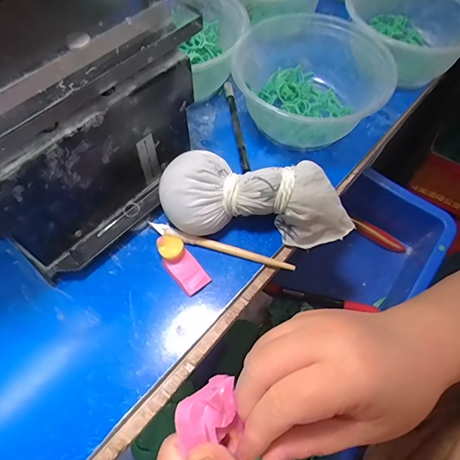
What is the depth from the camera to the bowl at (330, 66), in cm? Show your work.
Edges: (231, 76), (397, 76)
Real size across the view ≈ 15.0 cm
Size in the image = 397 - 231 = 166 px
Focal length ≈ 360 px
Depth = focal length × real size / size in the image = 360 × 15.0 / 166 = 32.5 cm
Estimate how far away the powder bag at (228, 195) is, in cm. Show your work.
Edges: (159, 193), (347, 212)
Real size across the view ≈ 14.6 cm
Size in the image = √((347 - 159)² + (212 - 193)²) = 189 px
Depth = focal length × real size / size in the image = 360 × 14.6 / 189 = 27.8 cm
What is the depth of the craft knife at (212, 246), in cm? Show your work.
Edges: (149, 225), (293, 270)
Real size across the view ≈ 11.8 cm
Size in the image = √((293 - 149)² + (270 - 225)²) = 151 px
Depth = focal length × real size / size in the image = 360 × 11.8 / 151 = 28.1 cm
